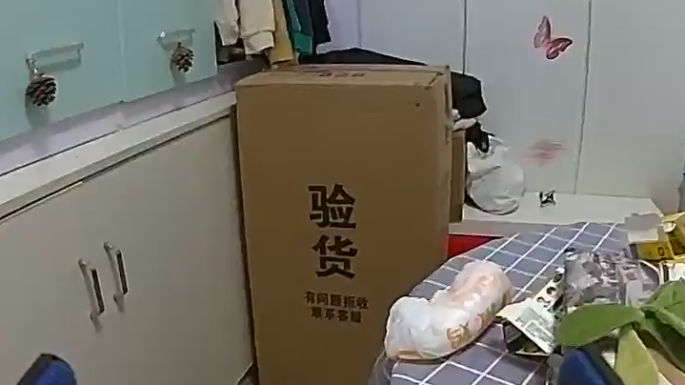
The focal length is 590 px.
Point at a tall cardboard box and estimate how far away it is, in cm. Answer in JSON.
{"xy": [344, 150], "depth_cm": 122.5}
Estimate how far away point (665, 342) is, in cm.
35.6
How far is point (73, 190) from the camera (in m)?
0.824
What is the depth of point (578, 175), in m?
1.771
